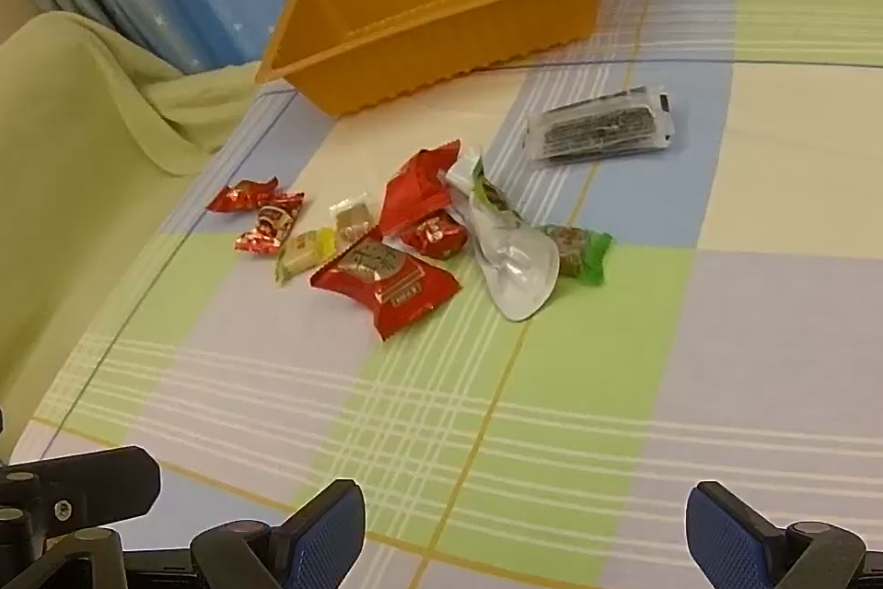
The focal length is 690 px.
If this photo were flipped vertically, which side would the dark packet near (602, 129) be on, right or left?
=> right
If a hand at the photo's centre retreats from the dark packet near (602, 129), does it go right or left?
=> left
